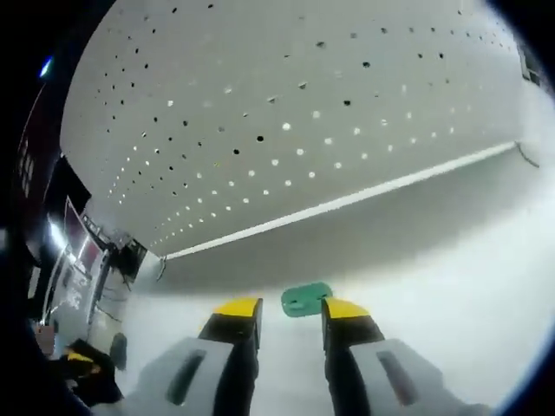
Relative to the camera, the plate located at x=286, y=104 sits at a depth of 0.121 m.
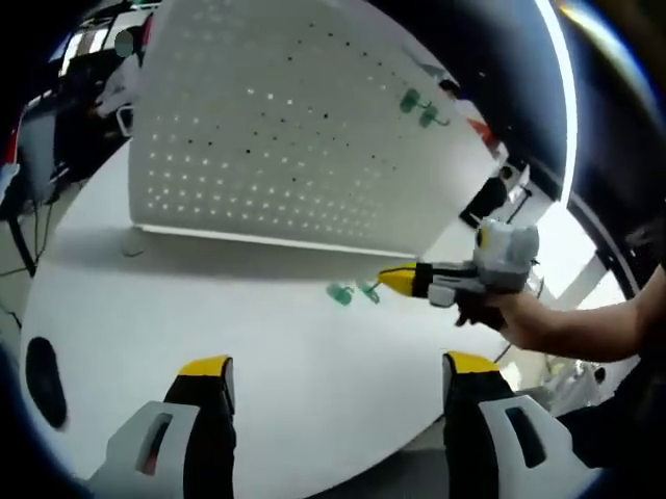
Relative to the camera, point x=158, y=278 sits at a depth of 0.223 m.
